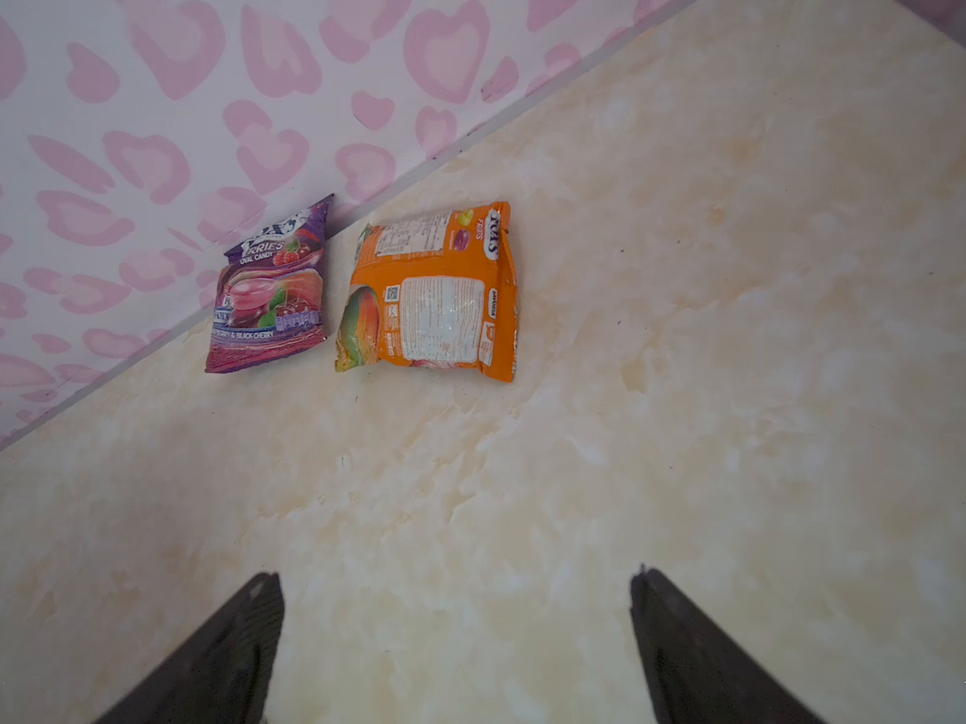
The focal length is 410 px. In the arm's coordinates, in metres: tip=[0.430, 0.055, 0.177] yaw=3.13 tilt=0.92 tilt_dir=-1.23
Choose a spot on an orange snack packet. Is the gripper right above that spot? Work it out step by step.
Orange snack packet: pixel (430, 312)
Going straight down, the gripper lands at: (571, 562)
Offset right in the image ≈ -0.078 m
Offset up in the image ≈ 0.152 m
Image right, in the arm's axes = (cos(yaw), sin(yaw)) = (cos(3.13), sin(3.13)) = (-1.000, 0.012)
Image up, in the arm's axes = (-sin(yaw), cos(yaw)) = (-0.012, -1.000)
Move = offset right * image right + offset up * image up = -0.078 * (-1.000, 0.012) + 0.152 * (-0.012, -1.000) = (0.076, -0.153) m
Target = tip + move = (0.430, 0.055) + (0.076, -0.153) = (0.506, -0.098) m
Length of the move = sqrt(0.076^2 + (-0.153)^2) = 0.171 m
Lined up (within 0.02 m)? 0.171 >= 0.02, so no
